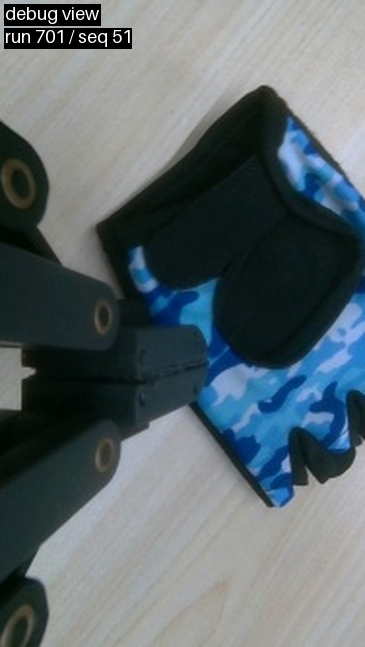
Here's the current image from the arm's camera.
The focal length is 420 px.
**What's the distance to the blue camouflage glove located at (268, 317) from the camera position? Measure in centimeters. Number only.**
13.4

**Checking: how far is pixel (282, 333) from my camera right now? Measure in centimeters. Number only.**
13.5

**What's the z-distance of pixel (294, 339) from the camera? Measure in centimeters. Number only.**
13.5

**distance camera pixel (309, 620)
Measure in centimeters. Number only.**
16.4

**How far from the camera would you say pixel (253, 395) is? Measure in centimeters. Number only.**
13.5

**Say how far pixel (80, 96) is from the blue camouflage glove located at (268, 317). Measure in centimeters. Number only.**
8.8

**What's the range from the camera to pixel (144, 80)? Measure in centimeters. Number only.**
12.9

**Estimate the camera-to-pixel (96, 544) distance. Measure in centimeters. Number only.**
14.2

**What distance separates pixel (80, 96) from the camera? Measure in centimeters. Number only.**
12.6

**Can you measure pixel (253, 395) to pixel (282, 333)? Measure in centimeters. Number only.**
2.2

